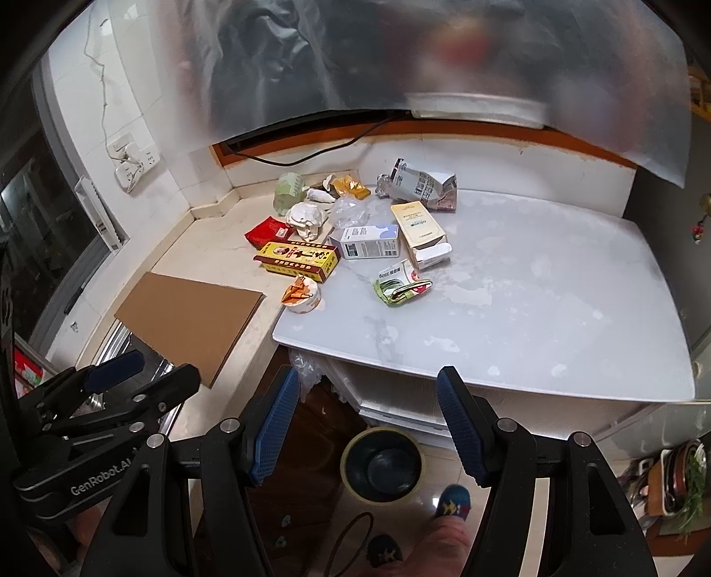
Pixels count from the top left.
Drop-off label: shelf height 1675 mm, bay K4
<question>Estimate the camera's range to the white marble tabletop @ (533,311). Use cm. A rough figure will do.</question>
<answer>Approximately 32 cm.</answer>
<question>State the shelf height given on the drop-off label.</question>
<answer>1675 mm</answer>
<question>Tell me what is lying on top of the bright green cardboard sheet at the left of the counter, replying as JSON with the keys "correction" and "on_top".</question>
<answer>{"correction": "The cardboard sheet is brown, not bright green.", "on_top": "nothing"}</answer>
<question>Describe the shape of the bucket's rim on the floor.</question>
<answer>Round</answer>
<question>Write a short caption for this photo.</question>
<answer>Packaging and scraps cluttering a kitchen counter</answer>
<question>how far is it the spot at (541,149) to the white marble tabletop @ (533,311)
Use cm. A rough figure will do.</question>
<answer>Close to 37 cm.</answer>
